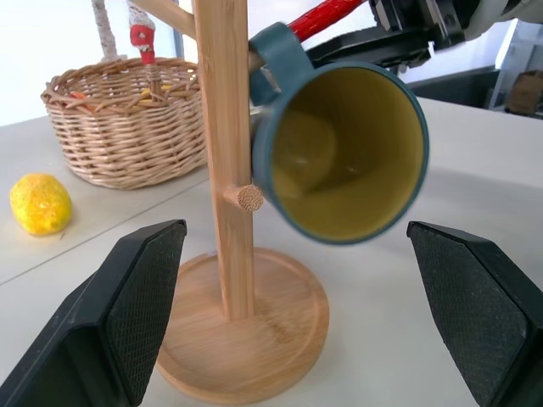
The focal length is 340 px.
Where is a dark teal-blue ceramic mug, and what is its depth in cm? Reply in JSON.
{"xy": [340, 136], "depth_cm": 18.7}
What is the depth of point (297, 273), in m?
0.265
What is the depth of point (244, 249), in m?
0.199
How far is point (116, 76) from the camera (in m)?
0.476
